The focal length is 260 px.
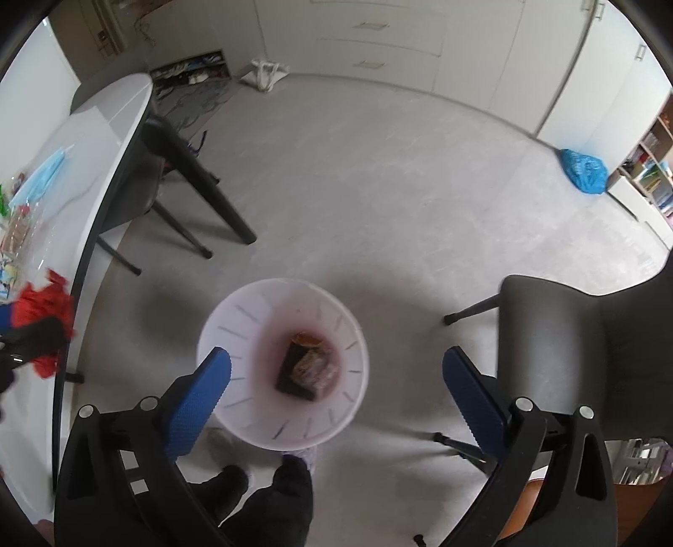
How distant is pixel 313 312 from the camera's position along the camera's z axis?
17.95 inches

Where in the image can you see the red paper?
(42, 303)

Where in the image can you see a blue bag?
(585,171)

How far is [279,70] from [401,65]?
861 mm

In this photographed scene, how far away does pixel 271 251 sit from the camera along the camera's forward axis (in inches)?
38.32

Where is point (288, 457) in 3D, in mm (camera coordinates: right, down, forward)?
(-146, 558, 657)

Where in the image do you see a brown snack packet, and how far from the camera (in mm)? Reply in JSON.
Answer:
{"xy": [307, 370], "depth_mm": 521}

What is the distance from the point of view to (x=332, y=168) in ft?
3.632

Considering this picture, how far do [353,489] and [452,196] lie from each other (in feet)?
4.047

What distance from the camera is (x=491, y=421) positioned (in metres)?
0.064

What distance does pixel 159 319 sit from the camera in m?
0.896

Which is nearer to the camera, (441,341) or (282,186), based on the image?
(441,341)

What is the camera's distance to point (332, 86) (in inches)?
54.63

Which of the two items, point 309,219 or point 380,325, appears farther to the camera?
point 309,219

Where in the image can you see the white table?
[105,139]

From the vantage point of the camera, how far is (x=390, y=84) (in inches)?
52.59

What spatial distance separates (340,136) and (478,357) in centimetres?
118.1

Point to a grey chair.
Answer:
(568, 337)

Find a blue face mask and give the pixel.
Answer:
[42, 177]

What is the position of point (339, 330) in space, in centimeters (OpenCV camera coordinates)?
(0.7, 9.1, 43.8)

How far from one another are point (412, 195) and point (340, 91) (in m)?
0.950

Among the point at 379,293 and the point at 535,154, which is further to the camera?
the point at 535,154

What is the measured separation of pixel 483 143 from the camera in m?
1.167
